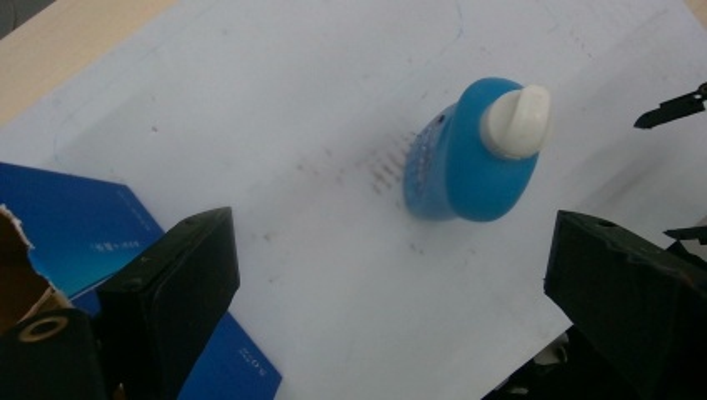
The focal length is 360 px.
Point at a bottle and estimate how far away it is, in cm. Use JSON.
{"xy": [472, 155], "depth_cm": 19.3}
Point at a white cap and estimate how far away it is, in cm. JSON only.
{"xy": [516, 129], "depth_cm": 16.9}
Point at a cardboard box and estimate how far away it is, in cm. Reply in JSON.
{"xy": [79, 227], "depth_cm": 24.6}
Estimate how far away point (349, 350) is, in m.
0.357
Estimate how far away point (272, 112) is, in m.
0.361
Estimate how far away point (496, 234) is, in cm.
36.4
